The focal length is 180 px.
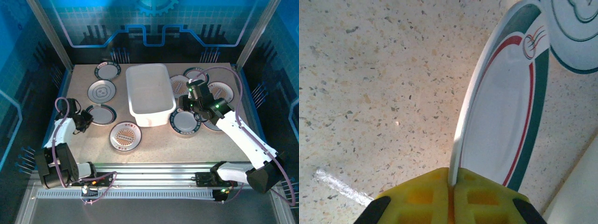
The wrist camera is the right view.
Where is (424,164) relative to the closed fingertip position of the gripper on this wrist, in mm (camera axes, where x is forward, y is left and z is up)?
(67, 23, -13)

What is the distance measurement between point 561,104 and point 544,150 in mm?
62

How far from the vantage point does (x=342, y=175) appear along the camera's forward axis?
131 millimetres

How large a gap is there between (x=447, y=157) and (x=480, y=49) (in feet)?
0.333

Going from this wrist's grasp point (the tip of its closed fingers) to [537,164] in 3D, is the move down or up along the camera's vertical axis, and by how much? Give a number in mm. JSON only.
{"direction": "down", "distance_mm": 34}

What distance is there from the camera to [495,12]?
155 mm

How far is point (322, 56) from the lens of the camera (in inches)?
4.31

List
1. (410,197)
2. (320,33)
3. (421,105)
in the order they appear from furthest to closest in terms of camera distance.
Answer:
(421,105) → (320,33) → (410,197)

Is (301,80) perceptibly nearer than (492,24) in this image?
Yes

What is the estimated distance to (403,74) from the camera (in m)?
0.134

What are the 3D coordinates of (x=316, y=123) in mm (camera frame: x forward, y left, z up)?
(117, 85, -8)

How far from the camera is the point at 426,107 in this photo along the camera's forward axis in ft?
0.485

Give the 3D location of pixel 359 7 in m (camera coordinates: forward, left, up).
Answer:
(0.112, 0.056, 0.065)

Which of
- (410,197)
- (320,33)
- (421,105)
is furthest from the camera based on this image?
(421,105)

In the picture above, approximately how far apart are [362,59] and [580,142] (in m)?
0.307

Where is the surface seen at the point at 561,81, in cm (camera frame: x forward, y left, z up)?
(21.8, -13.7, 3.6)

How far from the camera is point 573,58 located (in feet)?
0.700

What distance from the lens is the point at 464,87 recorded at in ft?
0.522

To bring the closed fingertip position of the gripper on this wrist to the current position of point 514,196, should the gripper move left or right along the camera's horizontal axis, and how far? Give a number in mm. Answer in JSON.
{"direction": "right", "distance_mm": 22}

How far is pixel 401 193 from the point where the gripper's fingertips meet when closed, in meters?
0.034

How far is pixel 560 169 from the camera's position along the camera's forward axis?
26.5 cm

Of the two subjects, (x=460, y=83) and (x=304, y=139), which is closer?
(x=304, y=139)

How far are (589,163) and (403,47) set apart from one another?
0.963 ft

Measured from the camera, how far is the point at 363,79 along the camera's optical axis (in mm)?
123

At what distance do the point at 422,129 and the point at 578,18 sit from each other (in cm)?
20.9

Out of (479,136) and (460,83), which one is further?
(460,83)

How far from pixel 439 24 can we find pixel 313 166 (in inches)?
5.28
